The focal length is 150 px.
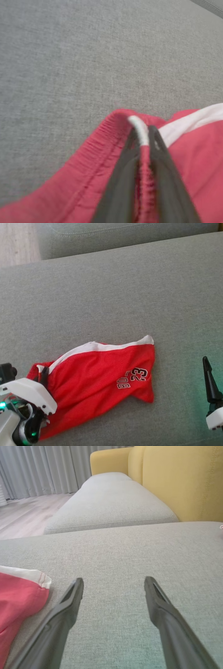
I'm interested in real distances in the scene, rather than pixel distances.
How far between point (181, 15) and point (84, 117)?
204 mm

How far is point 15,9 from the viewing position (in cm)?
13.0

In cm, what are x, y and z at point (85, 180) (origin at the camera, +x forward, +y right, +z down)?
(9.2, -1.5, 4.0)

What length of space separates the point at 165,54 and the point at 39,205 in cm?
15.9

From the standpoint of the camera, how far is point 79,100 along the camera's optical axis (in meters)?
0.113

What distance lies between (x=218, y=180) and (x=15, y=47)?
17.5cm

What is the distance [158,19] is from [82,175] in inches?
7.29

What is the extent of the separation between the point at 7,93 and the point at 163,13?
19.0 cm

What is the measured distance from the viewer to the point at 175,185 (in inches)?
2.24

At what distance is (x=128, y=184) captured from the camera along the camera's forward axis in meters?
0.062

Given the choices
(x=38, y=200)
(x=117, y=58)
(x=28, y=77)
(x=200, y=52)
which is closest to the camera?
(x=38, y=200)

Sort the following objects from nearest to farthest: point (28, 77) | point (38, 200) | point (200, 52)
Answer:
point (38, 200) → point (28, 77) → point (200, 52)

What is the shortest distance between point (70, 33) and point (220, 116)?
14.3cm

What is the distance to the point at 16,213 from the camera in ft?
0.268

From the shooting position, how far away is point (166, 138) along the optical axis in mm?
102

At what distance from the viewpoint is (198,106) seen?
0.138 meters

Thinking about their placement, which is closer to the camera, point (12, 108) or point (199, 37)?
point (12, 108)

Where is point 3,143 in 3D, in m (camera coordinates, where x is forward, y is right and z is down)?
(0.095, -0.059, 0.018)

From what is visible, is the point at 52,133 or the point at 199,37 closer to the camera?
the point at 52,133

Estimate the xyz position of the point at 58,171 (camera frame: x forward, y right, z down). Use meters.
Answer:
(0.094, -0.030, 0.035)

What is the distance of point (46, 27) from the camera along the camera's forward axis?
130 millimetres

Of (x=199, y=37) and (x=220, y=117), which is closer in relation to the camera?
(x=220, y=117)

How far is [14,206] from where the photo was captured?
0.084m
